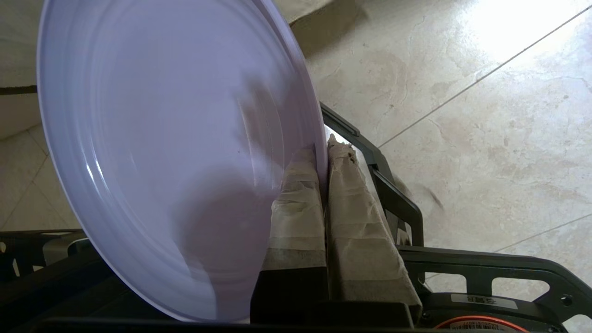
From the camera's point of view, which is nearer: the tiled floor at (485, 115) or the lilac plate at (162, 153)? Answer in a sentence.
Measured from the camera, the closer of the tiled floor at (485, 115) and the lilac plate at (162, 153) is the lilac plate.
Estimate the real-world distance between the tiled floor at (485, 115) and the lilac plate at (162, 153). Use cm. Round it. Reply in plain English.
Straight-line distance, the tiled floor at (485, 115) to the lilac plate at (162, 153): 60cm.
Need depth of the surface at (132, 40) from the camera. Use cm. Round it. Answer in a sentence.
The distance between the lens and the surface at (132, 40) is 16cm.
